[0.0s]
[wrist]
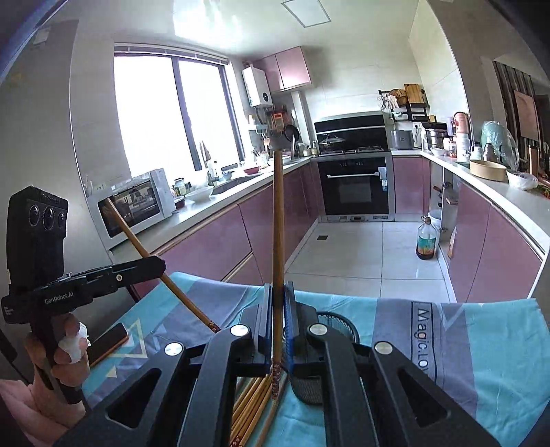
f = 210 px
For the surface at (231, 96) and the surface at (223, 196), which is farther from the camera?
the surface at (231, 96)
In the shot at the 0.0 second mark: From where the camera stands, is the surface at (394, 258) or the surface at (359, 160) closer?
the surface at (394, 258)
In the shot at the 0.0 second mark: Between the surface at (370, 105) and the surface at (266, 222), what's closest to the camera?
the surface at (266, 222)
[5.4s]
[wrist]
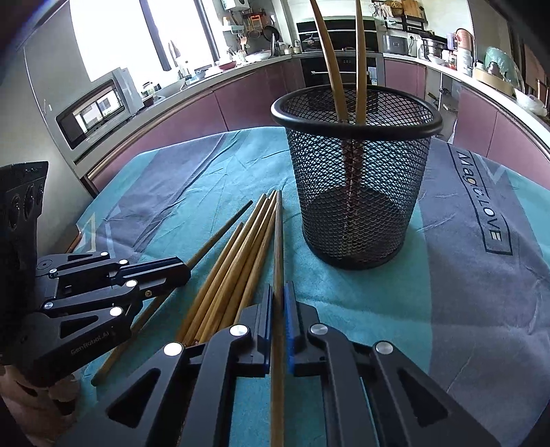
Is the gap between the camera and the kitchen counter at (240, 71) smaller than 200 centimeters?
yes
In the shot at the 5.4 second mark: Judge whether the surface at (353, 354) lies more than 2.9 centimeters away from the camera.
yes
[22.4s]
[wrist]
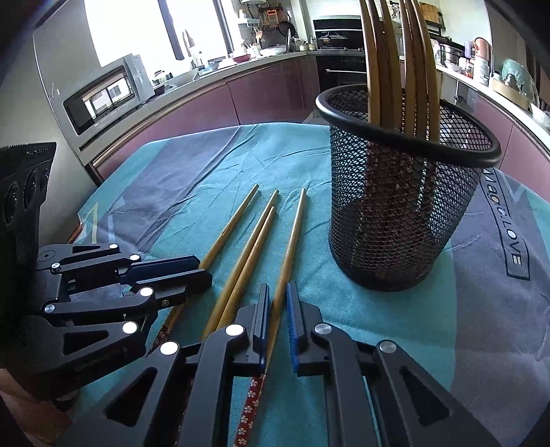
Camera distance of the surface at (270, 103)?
about 120 centimeters
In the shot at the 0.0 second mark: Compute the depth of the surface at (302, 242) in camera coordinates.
about 206 centimeters
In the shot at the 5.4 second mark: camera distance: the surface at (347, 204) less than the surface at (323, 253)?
yes
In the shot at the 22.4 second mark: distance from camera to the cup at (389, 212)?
about 8 centimeters
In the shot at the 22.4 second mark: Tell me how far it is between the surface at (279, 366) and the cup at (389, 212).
about 10 centimeters
